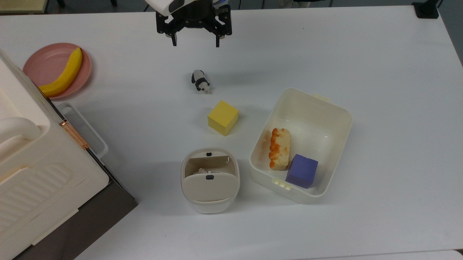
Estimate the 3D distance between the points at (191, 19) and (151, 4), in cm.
9.1
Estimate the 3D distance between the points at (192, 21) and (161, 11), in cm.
13.2
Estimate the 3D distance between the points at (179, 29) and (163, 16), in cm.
3.8
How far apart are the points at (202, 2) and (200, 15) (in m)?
0.029
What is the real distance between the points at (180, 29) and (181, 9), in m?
0.075
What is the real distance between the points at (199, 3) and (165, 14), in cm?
7.3
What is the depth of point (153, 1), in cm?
50.5
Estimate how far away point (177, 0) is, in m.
0.509
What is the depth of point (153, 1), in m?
0.505
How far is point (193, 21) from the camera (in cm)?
62.9
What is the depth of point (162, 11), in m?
0.505
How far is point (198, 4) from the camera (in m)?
0.556
